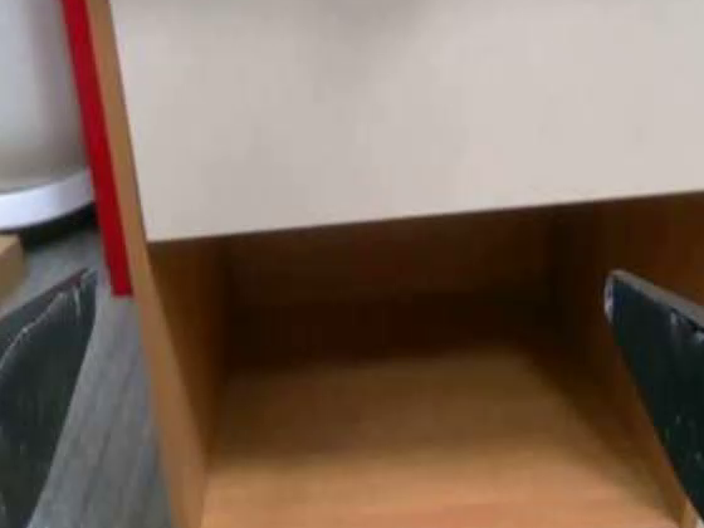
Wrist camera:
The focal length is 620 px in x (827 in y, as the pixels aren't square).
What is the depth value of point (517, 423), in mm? ~570 mm
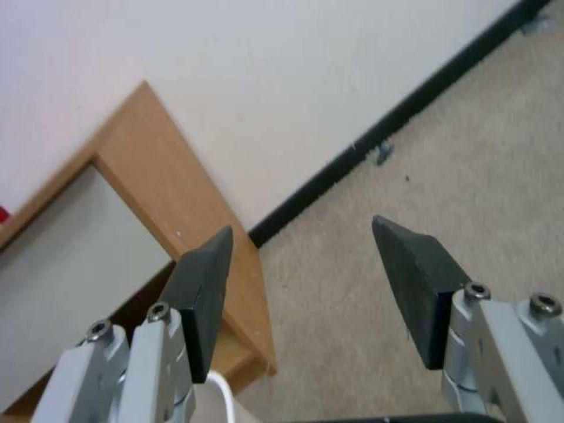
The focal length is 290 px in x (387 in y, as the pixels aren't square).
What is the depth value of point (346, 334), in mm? ~558 mm
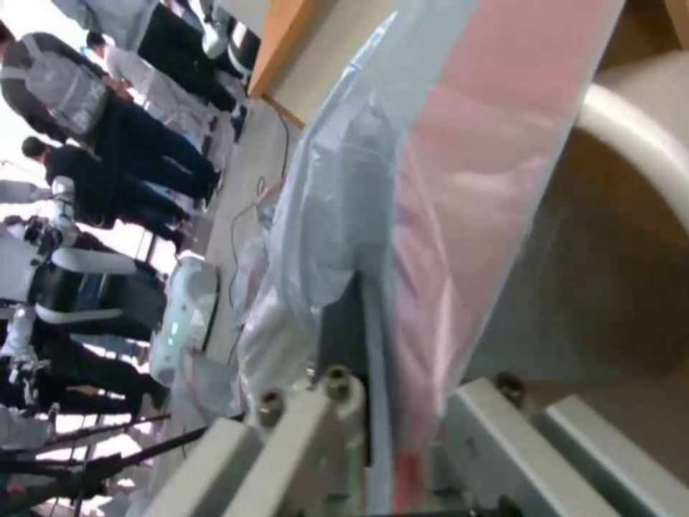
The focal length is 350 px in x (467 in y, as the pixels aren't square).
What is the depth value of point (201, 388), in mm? ~1201 mm
